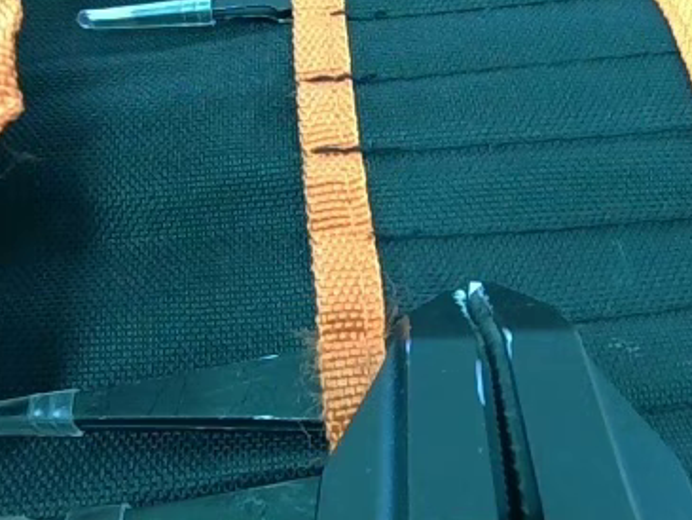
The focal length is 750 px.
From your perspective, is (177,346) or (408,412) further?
(177,346)

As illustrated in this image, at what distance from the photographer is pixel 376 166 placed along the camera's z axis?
11.5 cm

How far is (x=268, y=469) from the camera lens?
9.7cm

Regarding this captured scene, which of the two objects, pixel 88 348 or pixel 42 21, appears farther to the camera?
pixel 42 21

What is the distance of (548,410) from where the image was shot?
0.212ft

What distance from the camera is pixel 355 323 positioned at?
0.101 meters

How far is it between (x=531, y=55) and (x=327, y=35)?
0.116ft

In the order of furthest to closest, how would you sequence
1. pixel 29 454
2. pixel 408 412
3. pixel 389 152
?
pixel 389 152 > pixel 29 454 > pixel 408 412

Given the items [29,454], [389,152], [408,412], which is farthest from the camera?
[389,152]

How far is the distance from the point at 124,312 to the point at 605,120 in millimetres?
77

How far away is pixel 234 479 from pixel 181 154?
0.163 ft

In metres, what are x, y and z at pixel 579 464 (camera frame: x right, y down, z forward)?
(0.019, 0.017, 0.060)

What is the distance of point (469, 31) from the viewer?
131 millimetres

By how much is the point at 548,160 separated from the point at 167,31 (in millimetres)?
74

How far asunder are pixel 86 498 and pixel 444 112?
7.7 centimetres

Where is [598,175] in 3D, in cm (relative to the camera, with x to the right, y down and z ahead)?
(3.7, -1.2, 10.7)

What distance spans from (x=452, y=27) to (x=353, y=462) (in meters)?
0.091

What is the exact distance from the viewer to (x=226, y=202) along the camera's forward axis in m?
0.113

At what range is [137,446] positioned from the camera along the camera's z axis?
0.315ft

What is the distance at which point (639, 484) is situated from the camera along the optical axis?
2.31 inches

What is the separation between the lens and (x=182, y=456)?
97 mm

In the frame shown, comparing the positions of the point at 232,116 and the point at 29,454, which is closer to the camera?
the point at 29,454

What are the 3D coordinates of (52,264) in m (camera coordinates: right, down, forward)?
(-0.045, 0.001, 0.117)
